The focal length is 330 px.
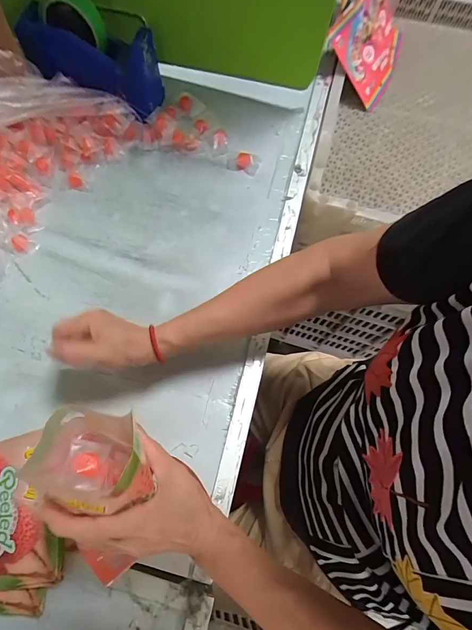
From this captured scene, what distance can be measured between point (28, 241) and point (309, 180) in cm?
44.9

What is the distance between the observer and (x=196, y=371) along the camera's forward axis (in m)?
0.429

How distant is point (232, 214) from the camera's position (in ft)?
1.812

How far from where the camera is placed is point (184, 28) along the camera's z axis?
2.126 feet

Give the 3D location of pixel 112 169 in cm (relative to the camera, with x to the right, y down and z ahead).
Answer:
(-21.0, -23.1, 56.8)

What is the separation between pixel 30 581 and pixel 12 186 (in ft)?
1.784

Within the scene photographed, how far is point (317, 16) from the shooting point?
2.562 feet

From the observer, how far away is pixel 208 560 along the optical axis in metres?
0.248

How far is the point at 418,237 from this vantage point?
0.955ft

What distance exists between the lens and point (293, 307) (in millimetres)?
364

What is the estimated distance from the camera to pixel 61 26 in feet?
1.790

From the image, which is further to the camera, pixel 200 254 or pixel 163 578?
pixel 200 254

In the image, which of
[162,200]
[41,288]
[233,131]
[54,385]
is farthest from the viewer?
[233,131]

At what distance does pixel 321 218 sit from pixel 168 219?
251 millimetres

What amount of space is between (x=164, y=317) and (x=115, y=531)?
302 millimetres

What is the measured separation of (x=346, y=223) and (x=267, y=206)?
0.131m

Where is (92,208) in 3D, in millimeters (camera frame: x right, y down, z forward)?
(-233, -162, 529)

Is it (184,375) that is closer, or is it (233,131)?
(184,375)

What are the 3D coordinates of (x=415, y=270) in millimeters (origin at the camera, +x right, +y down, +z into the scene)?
(139, -30, 293)

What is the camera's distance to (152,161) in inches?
23.20

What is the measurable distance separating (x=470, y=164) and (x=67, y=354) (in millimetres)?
742

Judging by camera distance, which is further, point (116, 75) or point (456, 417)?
point (116, 75)

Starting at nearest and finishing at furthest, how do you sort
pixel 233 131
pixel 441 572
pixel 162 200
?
pixel 441 572 < pixel 162 200 < pixel 233 131
